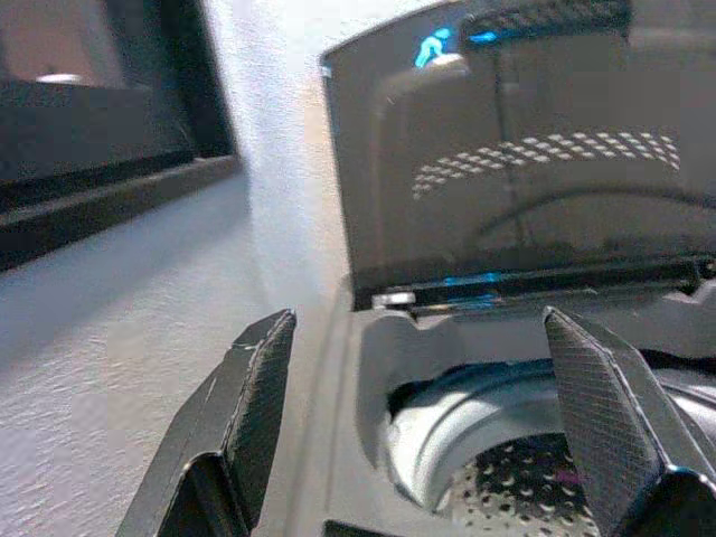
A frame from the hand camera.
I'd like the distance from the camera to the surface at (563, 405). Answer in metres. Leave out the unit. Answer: 0.102
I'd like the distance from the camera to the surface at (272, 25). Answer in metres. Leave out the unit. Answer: 0.565
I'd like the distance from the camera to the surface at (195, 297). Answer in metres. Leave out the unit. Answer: 0.536
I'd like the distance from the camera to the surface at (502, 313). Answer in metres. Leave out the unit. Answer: 0.484
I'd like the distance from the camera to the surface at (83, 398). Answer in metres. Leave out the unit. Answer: 0.345
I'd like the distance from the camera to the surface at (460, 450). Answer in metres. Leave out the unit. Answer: 0.533
